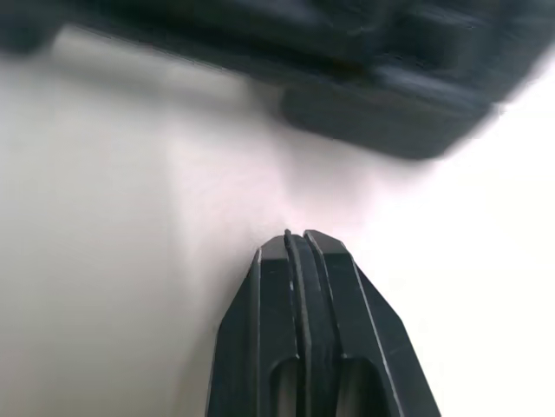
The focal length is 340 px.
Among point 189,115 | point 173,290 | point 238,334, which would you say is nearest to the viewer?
point 238,334

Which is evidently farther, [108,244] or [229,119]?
[229,119]

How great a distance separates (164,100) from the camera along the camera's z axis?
0.360ft

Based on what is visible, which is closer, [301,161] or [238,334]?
[238,334]

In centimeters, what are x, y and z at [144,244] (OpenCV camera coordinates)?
(-3.6, 0.9, 9.3)

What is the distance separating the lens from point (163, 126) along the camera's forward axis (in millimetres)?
107

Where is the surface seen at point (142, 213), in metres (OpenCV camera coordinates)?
(-0.038, 0.001, 0.096)

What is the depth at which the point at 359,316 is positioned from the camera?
62mm

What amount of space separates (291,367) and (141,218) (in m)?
0.062

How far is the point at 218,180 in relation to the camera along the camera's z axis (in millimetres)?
105

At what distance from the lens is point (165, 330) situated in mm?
84

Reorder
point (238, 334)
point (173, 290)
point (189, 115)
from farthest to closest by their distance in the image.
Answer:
point (189, 115), point (173, 290), point (238, 334)

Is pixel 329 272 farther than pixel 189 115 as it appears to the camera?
No

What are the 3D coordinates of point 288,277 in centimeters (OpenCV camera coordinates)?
(0.2, 1.3, 6.8)

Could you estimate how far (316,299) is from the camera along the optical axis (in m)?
0.064

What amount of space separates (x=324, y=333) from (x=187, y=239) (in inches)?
2.02

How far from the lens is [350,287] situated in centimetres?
6.6

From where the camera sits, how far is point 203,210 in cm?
10.0

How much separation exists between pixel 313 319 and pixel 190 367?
0.038m

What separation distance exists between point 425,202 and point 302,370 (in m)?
0.081

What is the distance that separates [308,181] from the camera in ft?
0.364

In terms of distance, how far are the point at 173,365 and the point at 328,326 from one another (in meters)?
0.043
